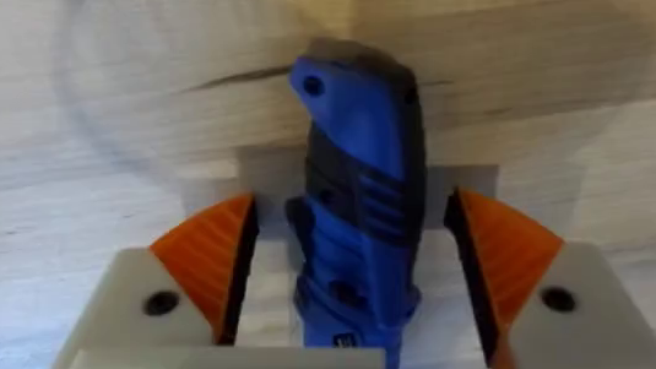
Could you check if the bright blue pen-shaped electric screwdriver at (358,235) is closer to the camera than 40 centimeters? (Y/N)
Y

Report the depth value at point (19,321).
23.3 centimeters

Range to point (212,184)?
20.2 centimeters

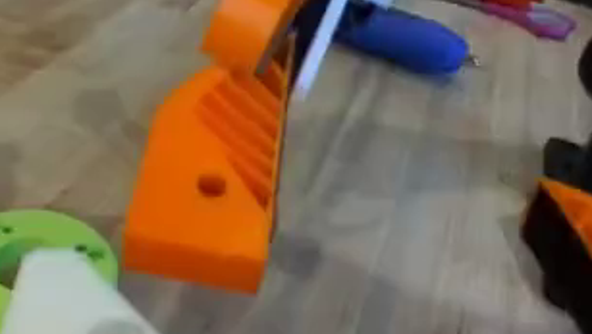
Could you check if point (14,95) is closer to the camera than 33 centimeters? (Y/N)
N

Report the depth value at point (421,0).
82.3 centimeters

Range to point (197,248)?
17.2 centimeters

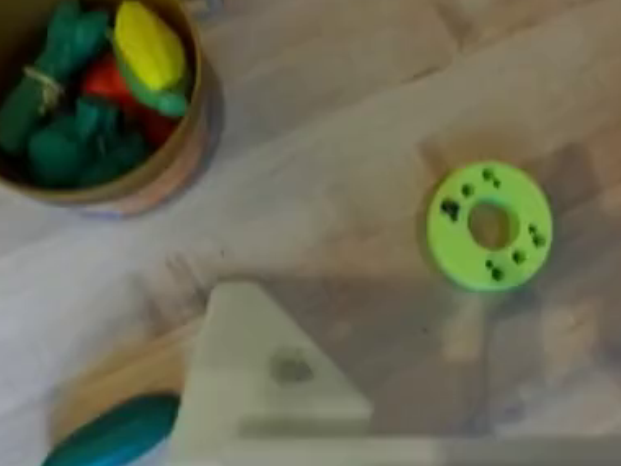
Could you check if the bucket at (72,80) is closer to the camera than 16 centimeters? (Y/N)
N

Report the depth value at point (116,342).
40.0 centimeters

Range to point (513,363)?
40.0 centimeters

